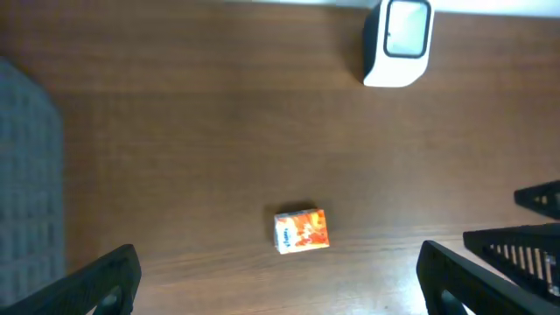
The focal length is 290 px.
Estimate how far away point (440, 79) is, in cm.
51.5
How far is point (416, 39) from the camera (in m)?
0.418
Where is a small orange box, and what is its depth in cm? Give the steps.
Pixel: (300, 227)
Endpoints: (275, 235), (325, 227)
Apparent size = sqrt((325 - 275)^2 + (235 - 227)^2) = 51 px
True size: about 7.5 cm
Distance = focal length * true size / apparent size = 290 * 7.5 / 51 = 42.6 cm
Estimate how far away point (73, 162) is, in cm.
39.1
